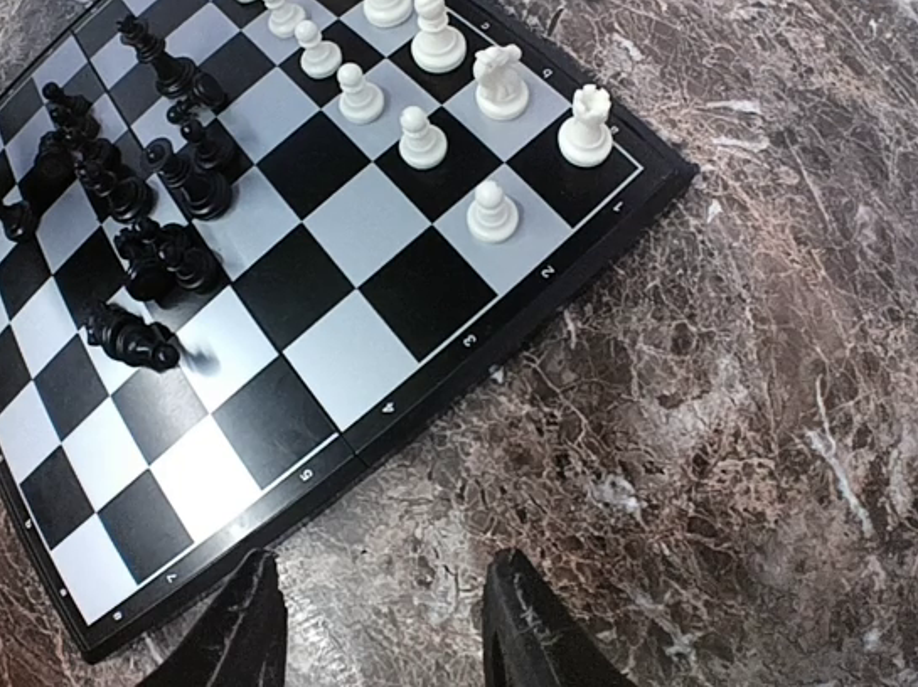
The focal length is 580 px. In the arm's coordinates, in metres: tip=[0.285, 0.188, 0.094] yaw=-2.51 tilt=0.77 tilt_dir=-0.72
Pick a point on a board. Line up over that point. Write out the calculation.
Board: at (366, 335)
Going straight down, the gripper lands at: (441, 523)
Offset right in the picture ≈ -0.020 m
Offset up in the picture ≈ 0.059 m
Picture right, in the arm's axes = (cos(yaw), sin(yaw)) = (cos(-2.51), sin(-2.51)) = (-0.807, -0.590)
Picture up, in the arm's axes = (-sin(yaw), cos(yaw)) = (0.590, -0.807)
Move = offset right × picture right + offset up × picture up = -0.020 × (-0.807, -0.590) + 0.059 × (0.590, -0.807) = (0.051, -0.036) m
Target = tip + move = (0.285, 0.188) + (0.051, -0.036) = (0.336, 0.152) m
Distance to move = √(0.051² + (-0.036)²) = 0.062 m
Lined up before moving (within 0.02 m)? 0.062 ≥ 0.02, so no
